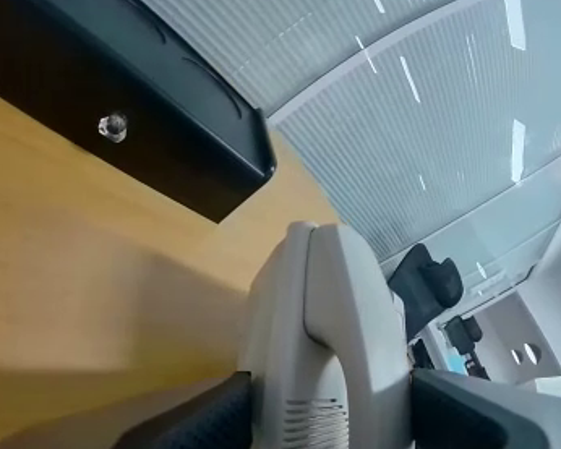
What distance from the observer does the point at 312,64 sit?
65.9 centimetres

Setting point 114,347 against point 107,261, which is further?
point 107,261

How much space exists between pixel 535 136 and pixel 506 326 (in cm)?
457.7

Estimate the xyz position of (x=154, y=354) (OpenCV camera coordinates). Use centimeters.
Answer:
(-7.5, 7.1, 12.6)

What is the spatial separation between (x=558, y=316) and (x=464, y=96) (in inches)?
172.45

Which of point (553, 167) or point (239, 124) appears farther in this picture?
point (553, 167)

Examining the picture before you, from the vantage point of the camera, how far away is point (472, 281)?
206.5 centimetres

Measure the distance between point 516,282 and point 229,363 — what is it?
4540mm

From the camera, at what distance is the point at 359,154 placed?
35.09 inches

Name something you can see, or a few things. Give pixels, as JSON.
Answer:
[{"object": "handset", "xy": [310, 396]}]

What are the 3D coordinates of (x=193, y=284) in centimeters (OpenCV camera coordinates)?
(-6.6, 4.4, 18.2)

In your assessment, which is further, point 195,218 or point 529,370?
point 529,370

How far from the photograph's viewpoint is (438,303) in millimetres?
1074

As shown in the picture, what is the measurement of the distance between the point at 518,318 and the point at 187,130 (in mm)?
5539

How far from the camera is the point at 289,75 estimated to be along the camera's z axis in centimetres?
68.0

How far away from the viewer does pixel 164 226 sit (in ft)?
0.64

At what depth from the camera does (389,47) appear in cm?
61.8

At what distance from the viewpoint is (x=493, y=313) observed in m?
3.43
